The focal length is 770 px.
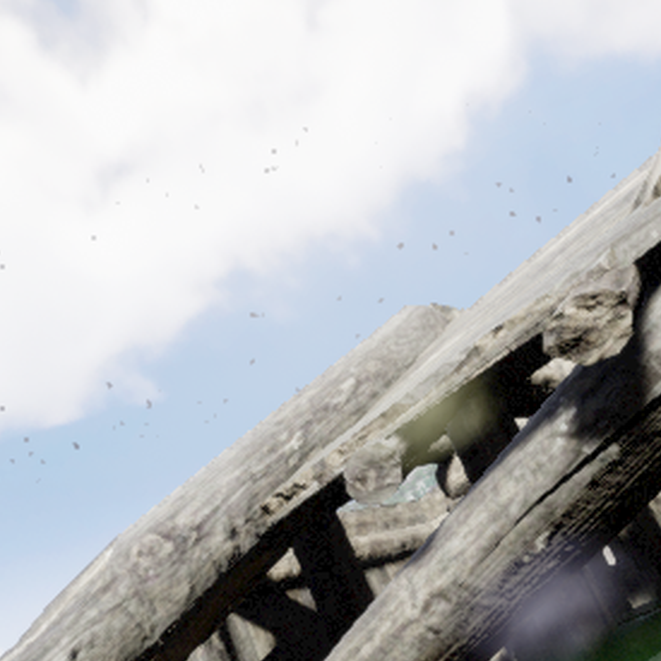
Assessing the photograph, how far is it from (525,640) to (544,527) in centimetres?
597

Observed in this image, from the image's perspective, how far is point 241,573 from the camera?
11.3 ft

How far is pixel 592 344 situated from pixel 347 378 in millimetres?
2449

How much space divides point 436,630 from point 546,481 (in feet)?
2.85

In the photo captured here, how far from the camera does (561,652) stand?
16.3 ft

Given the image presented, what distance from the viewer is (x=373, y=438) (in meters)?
3.18

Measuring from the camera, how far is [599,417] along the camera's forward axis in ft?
8.82

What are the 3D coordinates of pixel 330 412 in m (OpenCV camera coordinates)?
(0.01, 0.48, 4.42)

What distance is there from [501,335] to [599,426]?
492 mm

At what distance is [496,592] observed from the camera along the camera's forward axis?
2970mm

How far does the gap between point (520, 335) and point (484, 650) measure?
1.44 m

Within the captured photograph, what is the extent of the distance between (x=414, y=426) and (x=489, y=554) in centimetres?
63

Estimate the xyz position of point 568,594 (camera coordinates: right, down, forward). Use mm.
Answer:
(1669, 1855, 5019)

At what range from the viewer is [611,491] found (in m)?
2.70

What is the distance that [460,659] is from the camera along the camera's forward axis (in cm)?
315

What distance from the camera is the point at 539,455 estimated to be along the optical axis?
286cm

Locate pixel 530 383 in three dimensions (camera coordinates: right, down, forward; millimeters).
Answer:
(1695, 448, 6401)

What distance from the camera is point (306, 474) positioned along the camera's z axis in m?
3.44
